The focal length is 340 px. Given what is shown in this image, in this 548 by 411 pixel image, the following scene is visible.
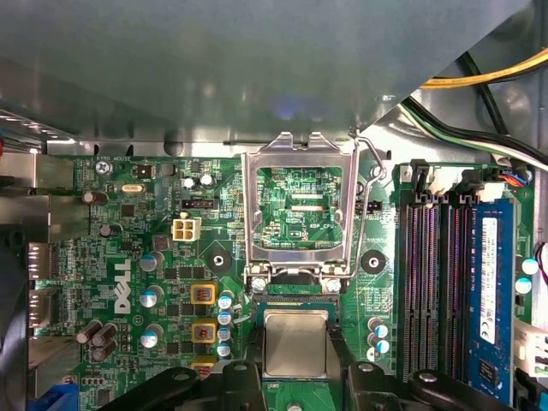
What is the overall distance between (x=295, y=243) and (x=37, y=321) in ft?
0.41

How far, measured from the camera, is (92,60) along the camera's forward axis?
74mm

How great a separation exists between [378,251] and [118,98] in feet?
0.42

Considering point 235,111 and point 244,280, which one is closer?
point 235,111

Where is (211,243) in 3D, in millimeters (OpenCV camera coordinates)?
(-30, 16, 164)

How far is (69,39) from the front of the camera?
0.214 feet

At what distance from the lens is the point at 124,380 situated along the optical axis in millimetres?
163

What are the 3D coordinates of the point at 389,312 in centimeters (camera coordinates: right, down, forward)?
(5.7, 5.1, 16.6)

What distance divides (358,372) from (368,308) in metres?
0.06

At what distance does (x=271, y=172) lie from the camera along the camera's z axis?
16.4 cm

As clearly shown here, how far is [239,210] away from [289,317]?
56 millimetres

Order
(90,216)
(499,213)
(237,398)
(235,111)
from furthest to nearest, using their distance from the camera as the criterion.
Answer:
(90,216) → (499,213) → (235,111) → (237,398)

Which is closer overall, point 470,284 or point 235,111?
point 235,111

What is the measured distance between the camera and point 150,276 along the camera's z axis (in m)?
0.16

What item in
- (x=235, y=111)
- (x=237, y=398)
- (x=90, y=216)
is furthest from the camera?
(x=90, y=216)

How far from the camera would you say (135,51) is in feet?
0.23

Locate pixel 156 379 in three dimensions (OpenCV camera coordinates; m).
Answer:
(-0.034, 0.049, 0.096)

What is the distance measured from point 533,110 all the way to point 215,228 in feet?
0.58

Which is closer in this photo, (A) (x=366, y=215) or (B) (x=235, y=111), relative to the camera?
(B) (x=235, y=111)

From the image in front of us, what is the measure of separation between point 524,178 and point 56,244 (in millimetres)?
222

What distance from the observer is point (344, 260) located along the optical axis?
16.0 centimetres

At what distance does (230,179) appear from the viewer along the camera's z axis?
0.16 metres

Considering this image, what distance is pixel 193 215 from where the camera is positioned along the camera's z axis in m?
0.16
